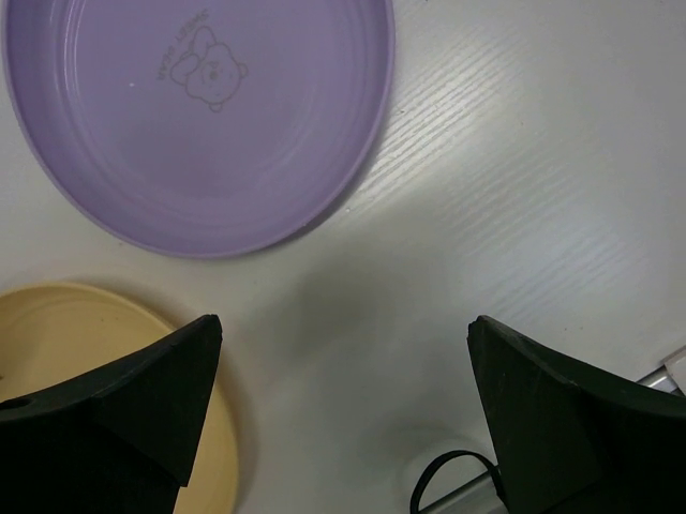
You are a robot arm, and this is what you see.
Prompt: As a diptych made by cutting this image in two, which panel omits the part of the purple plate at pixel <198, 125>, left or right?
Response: Right

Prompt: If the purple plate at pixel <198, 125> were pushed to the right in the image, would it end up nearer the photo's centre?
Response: Yes

